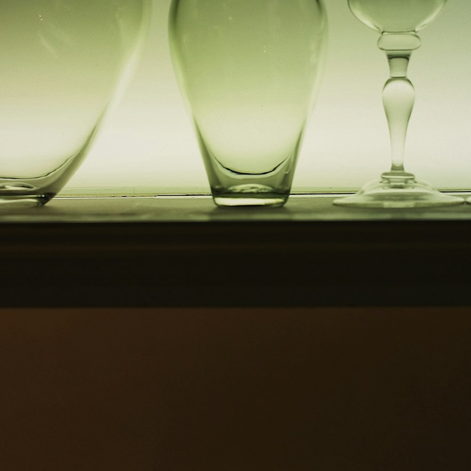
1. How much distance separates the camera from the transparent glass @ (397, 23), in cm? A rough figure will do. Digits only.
123
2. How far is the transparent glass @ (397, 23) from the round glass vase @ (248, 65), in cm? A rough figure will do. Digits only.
15
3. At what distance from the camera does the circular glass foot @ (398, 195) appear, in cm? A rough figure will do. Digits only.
121
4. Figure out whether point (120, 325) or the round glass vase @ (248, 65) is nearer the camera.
round glass vase @ (248, 65)
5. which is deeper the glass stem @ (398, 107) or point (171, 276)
glass stem @ (398, 107)
